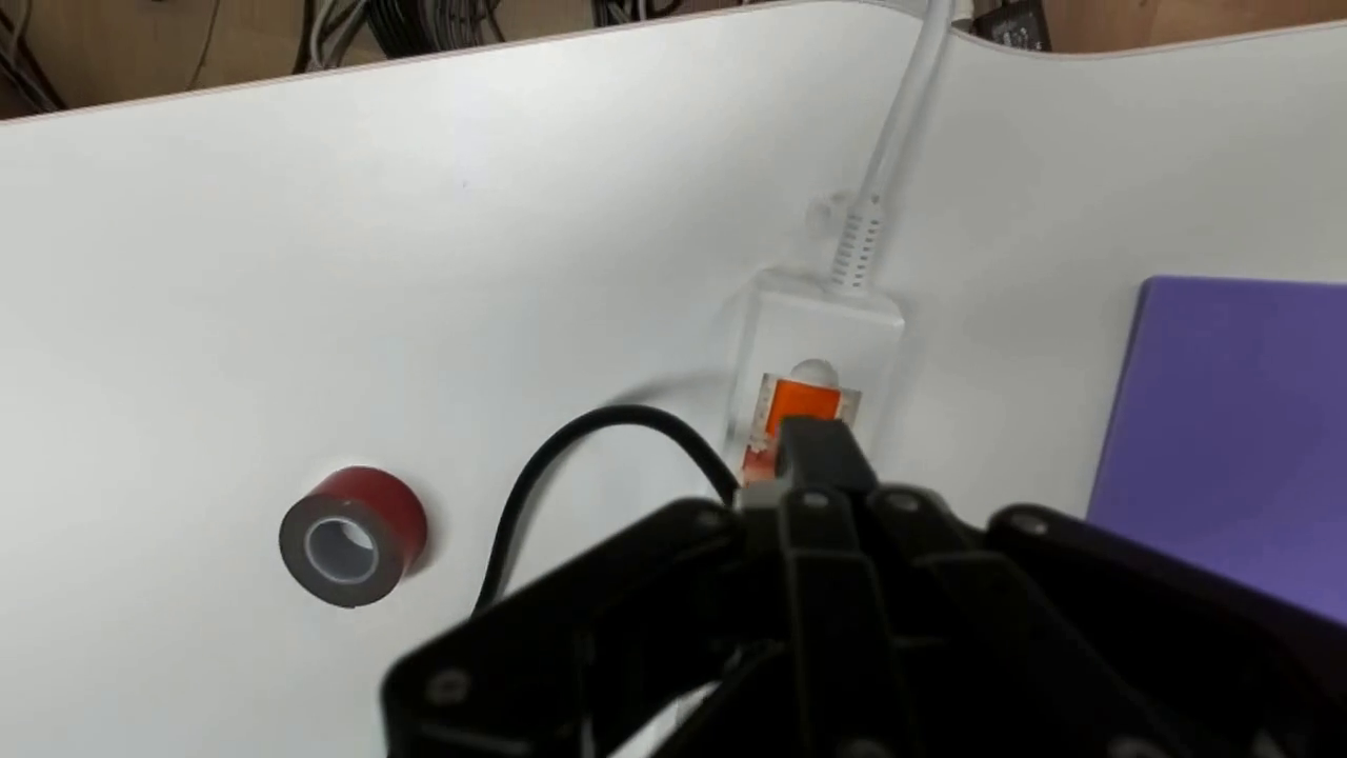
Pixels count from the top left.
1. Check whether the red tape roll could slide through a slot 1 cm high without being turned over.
no
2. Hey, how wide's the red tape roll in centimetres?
6 cm
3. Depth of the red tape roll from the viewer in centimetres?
31 cm
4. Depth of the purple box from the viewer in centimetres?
29 cm
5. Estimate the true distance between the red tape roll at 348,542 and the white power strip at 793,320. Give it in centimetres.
20 cm
